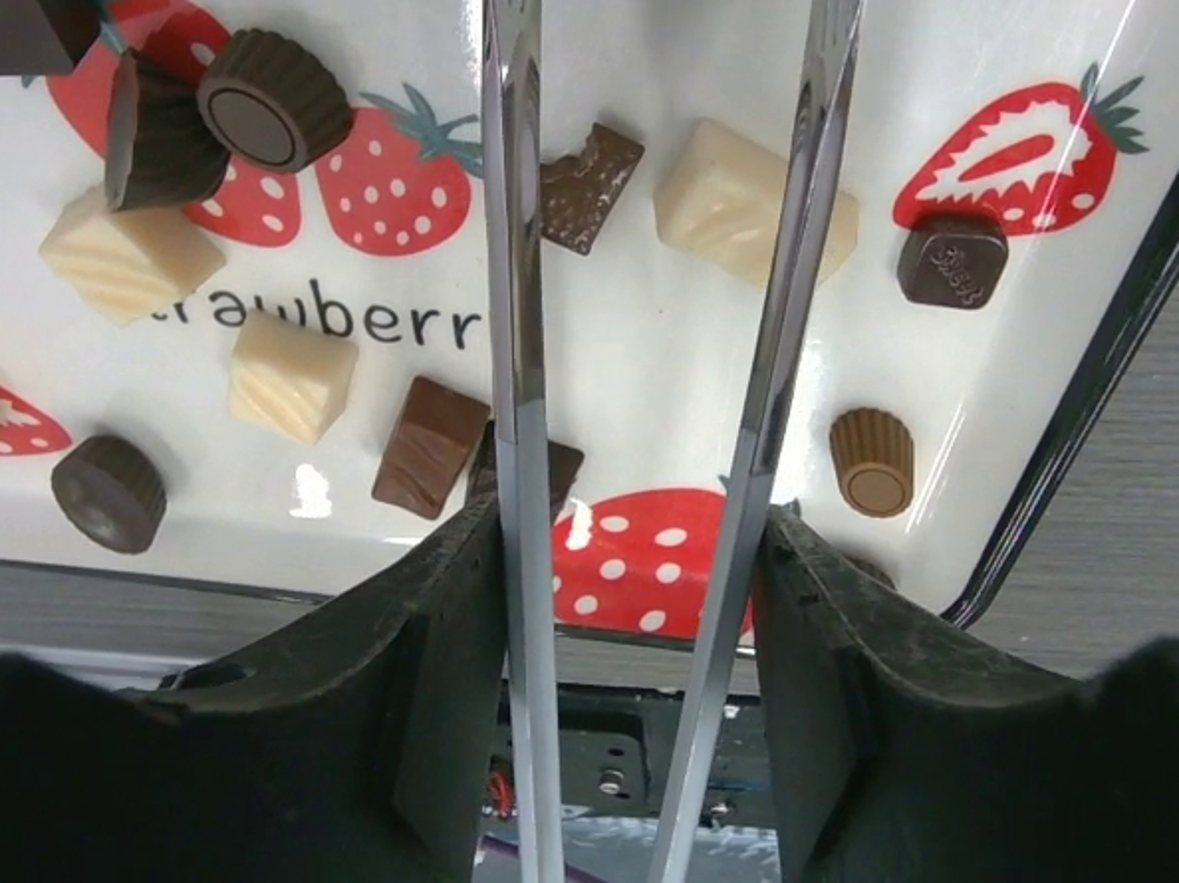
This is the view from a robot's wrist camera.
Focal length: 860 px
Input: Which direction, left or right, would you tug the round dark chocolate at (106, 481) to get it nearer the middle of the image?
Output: Right
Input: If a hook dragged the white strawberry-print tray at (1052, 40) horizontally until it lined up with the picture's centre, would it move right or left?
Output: Left
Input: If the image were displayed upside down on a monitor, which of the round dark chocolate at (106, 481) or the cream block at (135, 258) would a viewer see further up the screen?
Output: The round dark chocolate
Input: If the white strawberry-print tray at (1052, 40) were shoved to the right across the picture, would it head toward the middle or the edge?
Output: The edge
